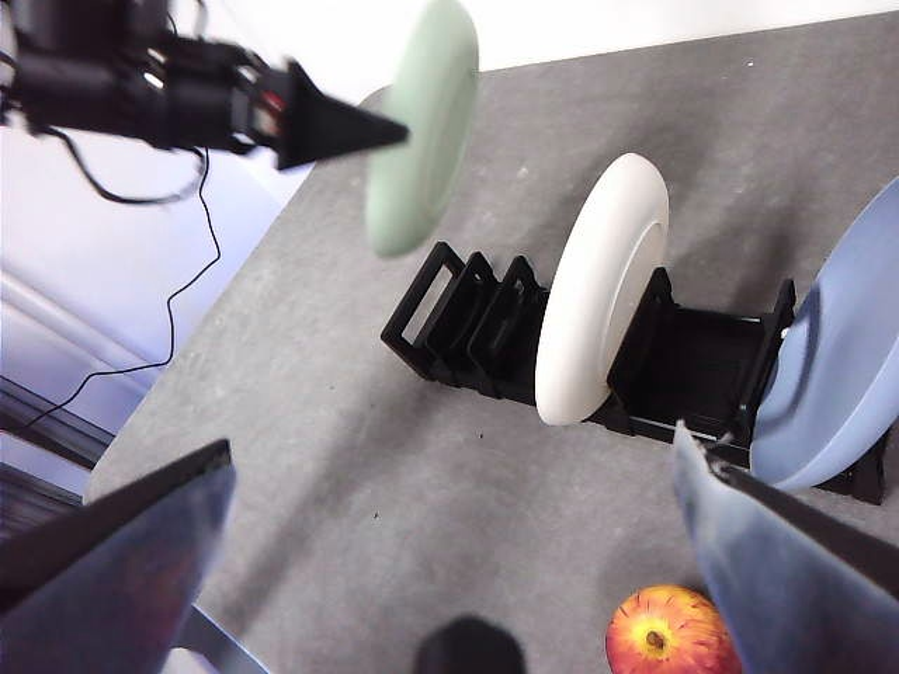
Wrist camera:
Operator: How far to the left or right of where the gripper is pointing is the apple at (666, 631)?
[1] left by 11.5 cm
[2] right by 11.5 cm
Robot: 2
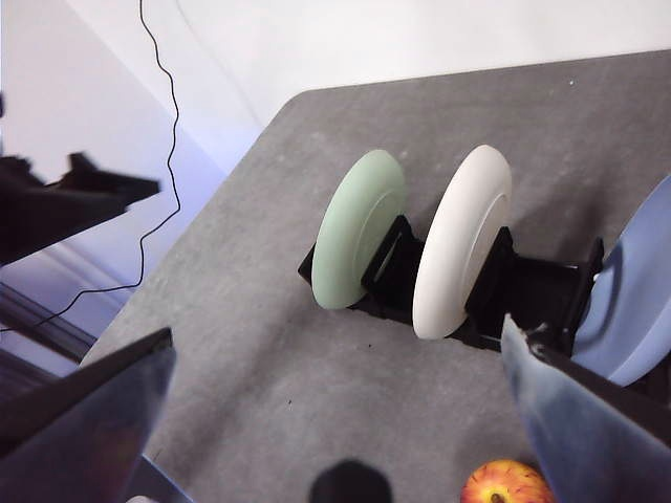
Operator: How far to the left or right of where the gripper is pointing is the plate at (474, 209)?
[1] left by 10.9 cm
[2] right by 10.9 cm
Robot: 2
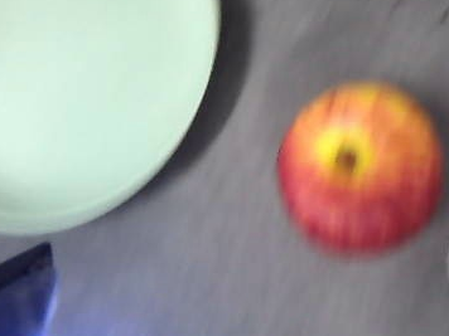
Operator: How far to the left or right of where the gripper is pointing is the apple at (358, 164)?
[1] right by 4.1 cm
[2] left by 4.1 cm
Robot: 1
